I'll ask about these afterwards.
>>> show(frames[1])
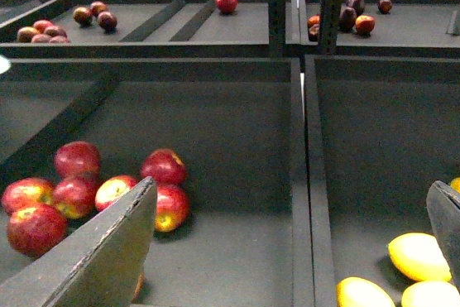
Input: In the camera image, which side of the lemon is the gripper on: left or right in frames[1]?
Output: Left
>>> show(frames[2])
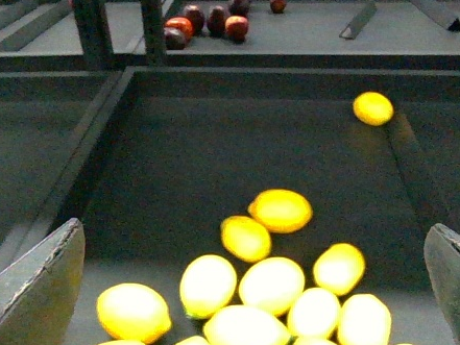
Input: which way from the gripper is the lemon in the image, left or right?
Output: Left
